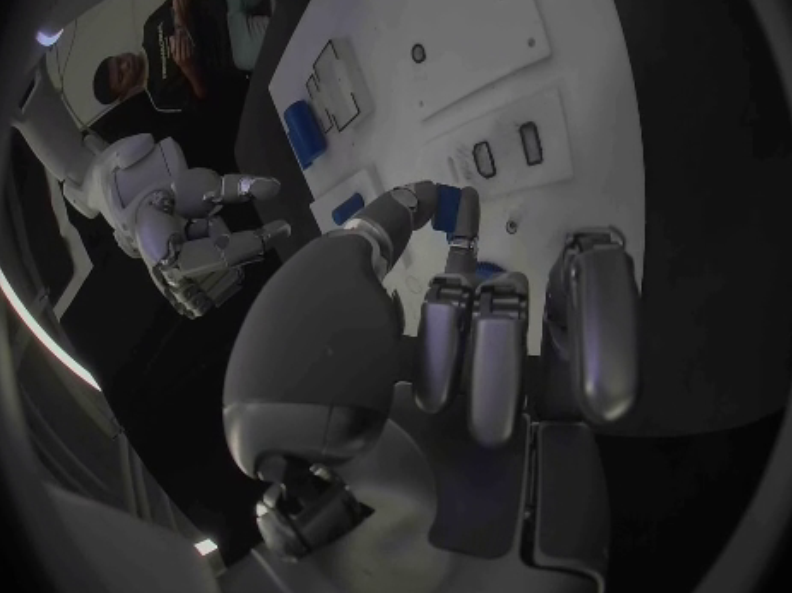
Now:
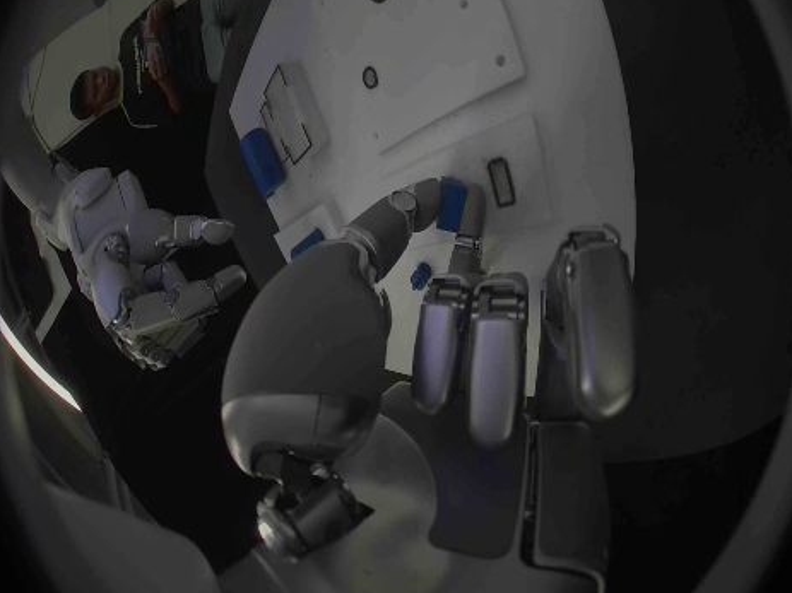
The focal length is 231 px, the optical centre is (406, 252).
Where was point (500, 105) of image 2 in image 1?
[530, 80]
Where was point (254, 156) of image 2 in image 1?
[297, 126]
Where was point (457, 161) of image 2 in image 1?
[493, 126]
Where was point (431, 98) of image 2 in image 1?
[472, 72]
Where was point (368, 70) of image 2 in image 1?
[417, 47]
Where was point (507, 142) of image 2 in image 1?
[536, 109]
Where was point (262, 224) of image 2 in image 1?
[299, 193]
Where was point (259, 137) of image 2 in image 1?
[301, 109]
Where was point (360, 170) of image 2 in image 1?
[402, 136]
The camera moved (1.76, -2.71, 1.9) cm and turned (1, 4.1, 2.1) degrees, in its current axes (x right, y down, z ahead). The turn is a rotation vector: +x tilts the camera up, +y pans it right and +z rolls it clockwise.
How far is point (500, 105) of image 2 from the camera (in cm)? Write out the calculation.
In image 1: (530, 80)
Lens distortion: too large to triangulate
Estimated depth ≈ 11.4 cm
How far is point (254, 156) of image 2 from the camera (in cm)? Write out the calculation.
In image 1: (297, 126)
Lens distortion: too large to triangulate
Estimated depth ≈ 21.6 cm
